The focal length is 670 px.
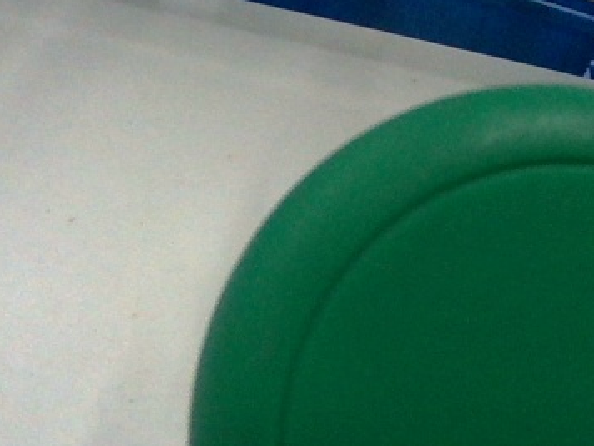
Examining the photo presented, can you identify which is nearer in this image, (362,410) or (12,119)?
(362,410)

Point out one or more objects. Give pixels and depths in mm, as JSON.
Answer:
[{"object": "green button", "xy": [539, 361], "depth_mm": 63}]

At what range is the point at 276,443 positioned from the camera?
0.065 metres

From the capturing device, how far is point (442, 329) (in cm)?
6.3

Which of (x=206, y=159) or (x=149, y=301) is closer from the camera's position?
(x=149, y=301)

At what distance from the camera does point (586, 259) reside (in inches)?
2.45

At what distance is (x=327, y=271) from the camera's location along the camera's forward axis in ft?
0.211

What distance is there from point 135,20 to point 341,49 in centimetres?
13.9

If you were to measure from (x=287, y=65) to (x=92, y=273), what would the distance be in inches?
7.61

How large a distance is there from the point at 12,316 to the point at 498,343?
28.4 centimetres

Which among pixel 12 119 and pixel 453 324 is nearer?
pixel 453 324

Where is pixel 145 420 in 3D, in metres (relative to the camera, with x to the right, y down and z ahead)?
(-0.061, 0.081, 0.279)

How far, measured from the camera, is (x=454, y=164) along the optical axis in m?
0.063

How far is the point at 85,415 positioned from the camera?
27.8cm

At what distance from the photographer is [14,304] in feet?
1.014

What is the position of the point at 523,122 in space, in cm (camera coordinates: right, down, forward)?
(2.2, -1.0, 6.3)

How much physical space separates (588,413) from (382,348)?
0.021 metres

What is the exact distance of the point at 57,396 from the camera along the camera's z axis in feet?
0.928
